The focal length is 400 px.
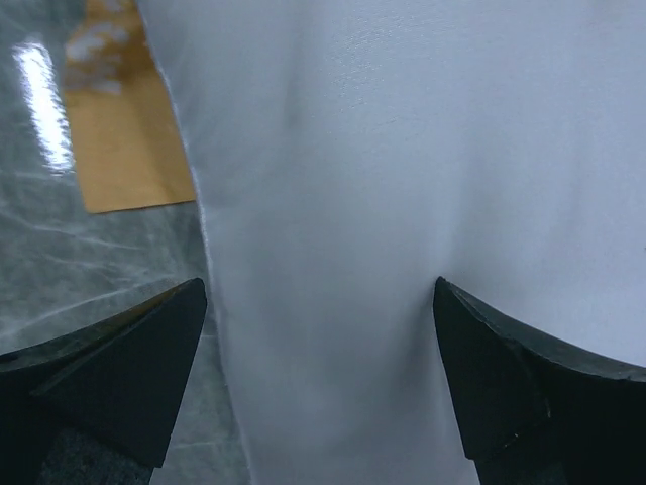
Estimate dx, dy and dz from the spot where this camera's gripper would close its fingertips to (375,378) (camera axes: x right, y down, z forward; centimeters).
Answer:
(2.3, 3.5, 0.5)

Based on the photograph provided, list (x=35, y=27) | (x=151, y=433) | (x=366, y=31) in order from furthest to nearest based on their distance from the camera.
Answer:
(x=35, y=27) > (x=366, y=31) > (x=151, y=433)

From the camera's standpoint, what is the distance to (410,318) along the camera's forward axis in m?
0.15

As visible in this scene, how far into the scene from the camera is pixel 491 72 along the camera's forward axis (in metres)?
0.14

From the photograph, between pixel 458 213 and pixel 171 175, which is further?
pixel 171 175

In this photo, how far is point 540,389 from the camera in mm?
72

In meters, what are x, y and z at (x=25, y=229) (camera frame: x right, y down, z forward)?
(-0.172, -0.006, 0.221)

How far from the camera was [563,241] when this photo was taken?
0.15m

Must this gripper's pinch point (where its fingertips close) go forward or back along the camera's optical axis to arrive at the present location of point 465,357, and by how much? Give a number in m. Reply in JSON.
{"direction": "back", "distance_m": 0.037}

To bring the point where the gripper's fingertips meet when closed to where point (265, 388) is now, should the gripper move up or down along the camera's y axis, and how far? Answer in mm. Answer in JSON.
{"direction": "down", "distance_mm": 44}

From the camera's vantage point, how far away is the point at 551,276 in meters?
0.15

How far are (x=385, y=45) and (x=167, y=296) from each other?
111mm

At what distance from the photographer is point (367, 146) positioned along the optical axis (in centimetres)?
14.0

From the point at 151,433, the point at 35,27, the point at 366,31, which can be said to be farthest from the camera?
the point at 35,27

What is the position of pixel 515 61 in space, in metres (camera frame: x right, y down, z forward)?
(0.067, -0.066, 0.144)

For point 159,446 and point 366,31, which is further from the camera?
point 366,31

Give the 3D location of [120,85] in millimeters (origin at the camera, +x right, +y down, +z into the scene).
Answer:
(-122, -90, 228)

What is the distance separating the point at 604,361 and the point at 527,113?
101 millimetres

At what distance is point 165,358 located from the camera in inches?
4.53

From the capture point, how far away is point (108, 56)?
22.4 cm

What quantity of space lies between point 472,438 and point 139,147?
0.743 feet

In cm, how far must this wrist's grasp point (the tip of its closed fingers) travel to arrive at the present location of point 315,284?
0.2

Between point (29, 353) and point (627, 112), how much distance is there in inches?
8.03

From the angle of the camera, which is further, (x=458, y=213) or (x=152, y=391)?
(x=458, y=213)

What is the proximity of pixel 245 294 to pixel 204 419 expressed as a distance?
0.15m

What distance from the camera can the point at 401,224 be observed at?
14.3 centimetres

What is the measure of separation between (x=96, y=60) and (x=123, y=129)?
4.0cm
